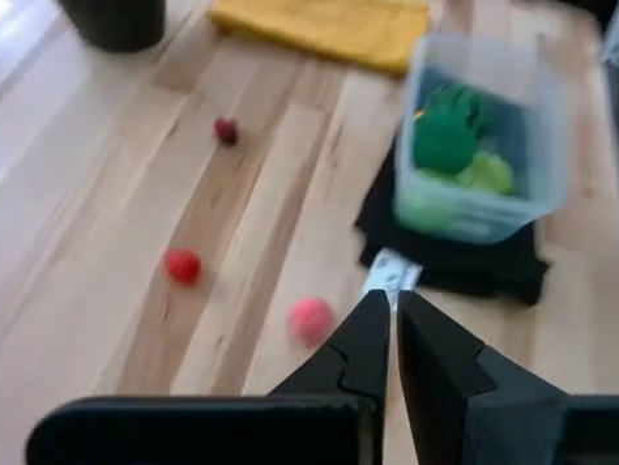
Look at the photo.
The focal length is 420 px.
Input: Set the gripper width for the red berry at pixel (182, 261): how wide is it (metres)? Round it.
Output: 0.02
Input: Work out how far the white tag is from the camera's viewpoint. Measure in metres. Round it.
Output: 0.34
